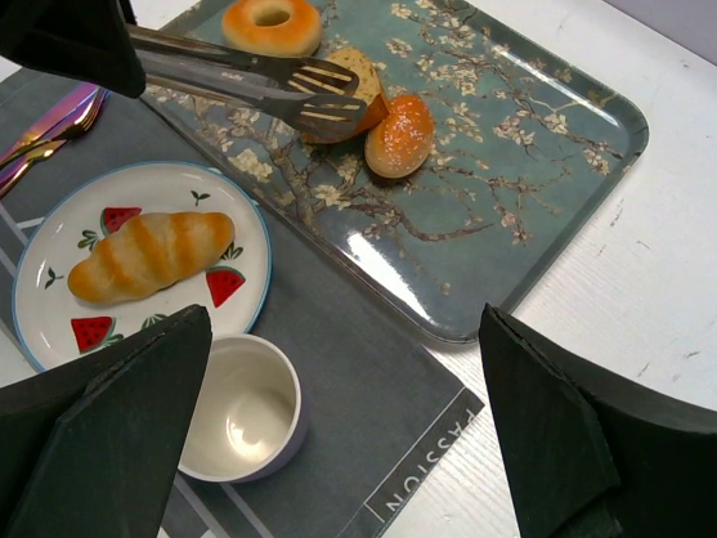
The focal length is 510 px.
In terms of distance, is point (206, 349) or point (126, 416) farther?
point (206, 349)

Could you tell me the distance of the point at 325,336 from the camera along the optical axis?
39.7 centimetres

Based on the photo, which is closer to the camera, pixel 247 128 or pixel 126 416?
pixel 126 416

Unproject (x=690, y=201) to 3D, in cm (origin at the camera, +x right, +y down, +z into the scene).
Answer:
(30.1, -6.1, 44.7)

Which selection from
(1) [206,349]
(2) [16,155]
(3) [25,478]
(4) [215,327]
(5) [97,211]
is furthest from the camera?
(2) [16,155]

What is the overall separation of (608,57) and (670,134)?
10.8 cm

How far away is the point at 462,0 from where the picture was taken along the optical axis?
53.0cm

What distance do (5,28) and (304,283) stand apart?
24.8cm

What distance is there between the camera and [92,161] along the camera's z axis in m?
0.468

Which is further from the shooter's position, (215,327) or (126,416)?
(215,327)

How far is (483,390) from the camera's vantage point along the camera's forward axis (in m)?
0.383

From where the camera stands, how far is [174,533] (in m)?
0.345

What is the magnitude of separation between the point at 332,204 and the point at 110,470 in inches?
14.54

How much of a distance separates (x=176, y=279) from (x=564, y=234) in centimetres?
32.5

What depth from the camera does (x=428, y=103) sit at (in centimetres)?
48.8

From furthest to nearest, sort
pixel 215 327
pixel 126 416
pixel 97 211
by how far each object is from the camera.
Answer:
pixel 97 211, pixel 215 327, pixel 126 416

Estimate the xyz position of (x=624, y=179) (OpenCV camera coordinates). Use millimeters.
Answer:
(246, -83, 457)

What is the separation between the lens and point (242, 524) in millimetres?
347

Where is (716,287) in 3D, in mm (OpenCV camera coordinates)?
(301, 16, 415)

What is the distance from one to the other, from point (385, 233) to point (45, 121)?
348 millimetres

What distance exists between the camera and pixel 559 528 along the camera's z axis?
0.094m

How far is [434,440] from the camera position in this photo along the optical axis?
36.1 cm

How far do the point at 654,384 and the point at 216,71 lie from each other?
0.389 metres
